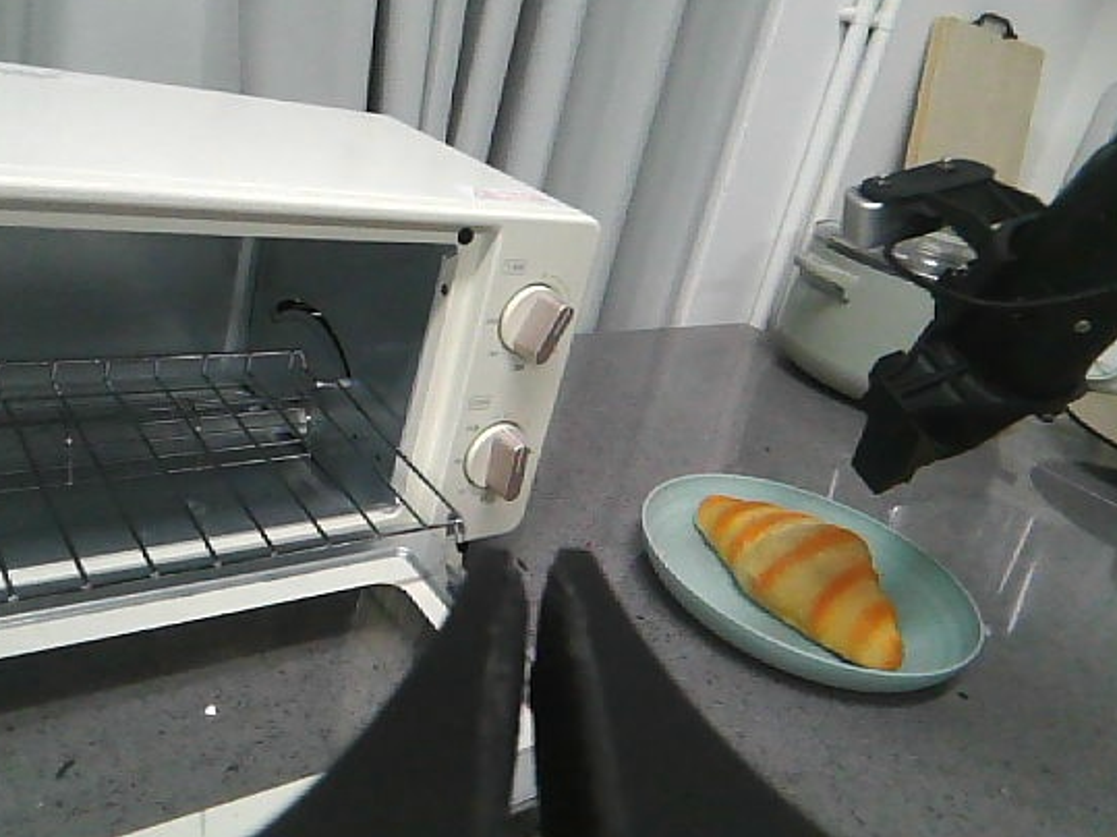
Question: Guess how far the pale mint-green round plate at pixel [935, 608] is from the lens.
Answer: 619 mm, roughly.

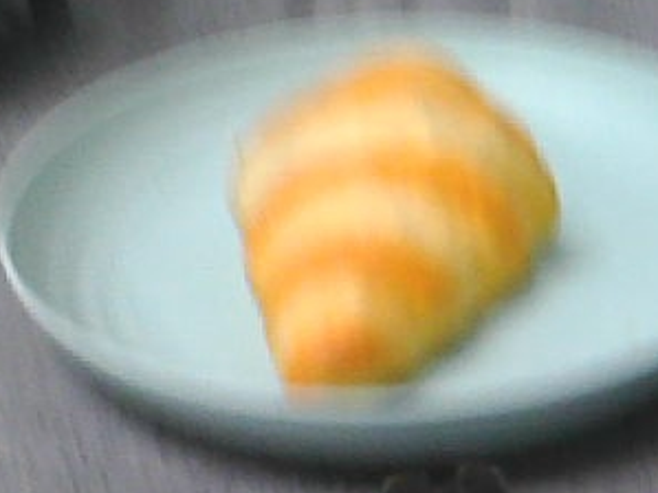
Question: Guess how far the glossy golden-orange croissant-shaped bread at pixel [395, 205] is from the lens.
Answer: 245 mm, roughly.

